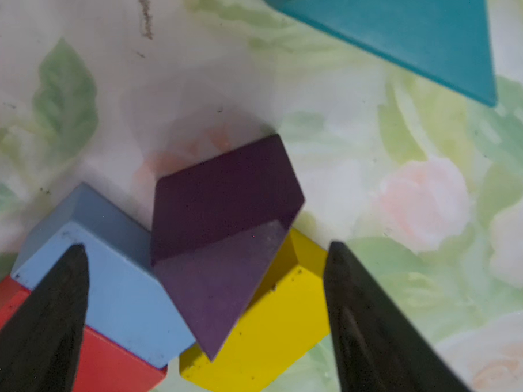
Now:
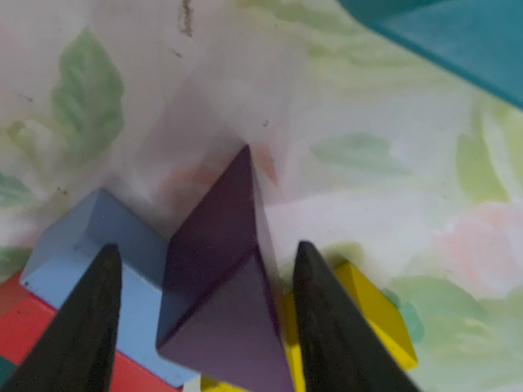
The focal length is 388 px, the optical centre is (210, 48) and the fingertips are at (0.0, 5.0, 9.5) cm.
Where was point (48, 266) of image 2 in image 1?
[32, 262]
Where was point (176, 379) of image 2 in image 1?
[159, 360]
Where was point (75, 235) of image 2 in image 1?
[60, 226]
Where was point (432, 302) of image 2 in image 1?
[379, 260]
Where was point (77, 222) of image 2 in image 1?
[61, 219]
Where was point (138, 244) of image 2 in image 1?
[119, 234]
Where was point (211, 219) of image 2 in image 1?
[181, 197]
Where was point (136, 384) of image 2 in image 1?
[120, 369]
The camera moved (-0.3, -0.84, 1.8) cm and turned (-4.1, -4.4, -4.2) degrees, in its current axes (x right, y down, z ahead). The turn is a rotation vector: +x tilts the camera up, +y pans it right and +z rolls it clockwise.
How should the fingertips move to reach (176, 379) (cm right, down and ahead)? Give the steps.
Match in image 1: (159, 360)
Lens distortion: small
Corrected for the turn = (159, 360) rotated by (4.1, 4.4, 4.2) degrees = (171, 311)
Parallax in y = 311 - 379 = -68 px
Pixels from centre = 311 - 48 = 263 px
Depth = (focal length * move down - pixels from centre * move ahead) / parallax = (388 * (-0.84) - 263 * 1.8) / (-68) = (-325.92 - 473.4) / (-68) = -799.32 / (-68) = 11.8 cm
Right of the camera ~ -1.0 cm
Down from the camera ~ 9.5 cm
From the fingertips = (right, down, depth) - fingertips = (-1.0, 9.5, 11.8) - (0.0, 5.0, 9.5) = (-1.0, 4.5, 2.3) cm
Between the fingers? no
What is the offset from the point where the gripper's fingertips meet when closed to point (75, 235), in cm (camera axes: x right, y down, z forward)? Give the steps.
Match in image 1: (60, 226)
Lens distortion: small
Corrected for the turn = (60, 226) rotated by (4.1, 4.4, 4.2) degrees = (86, 180)
Parallax in y = 180 - 235 = -55 px
Pixels from centre = 180 - 48 = 132 px
Depth = (focal length * move down - pixels from centre * move ahead) / parallax = (388 * (-0.84) - 132 * 1.8) / (-55) = (-325.92 - 237.6) / (-55) = -563.52 / (-55) = 10.2 cm
Right of the camera ~ -3.6 cm
Down from the camera ~ 4.7 cm
From the fingertips = (right, down, depth) - fingertips = (-3.6, 4.7, 10.2) - (0.0, 5.0, 9.5) = (-3.6, -0.3, 0.7) cm
Between the fingers? maybe
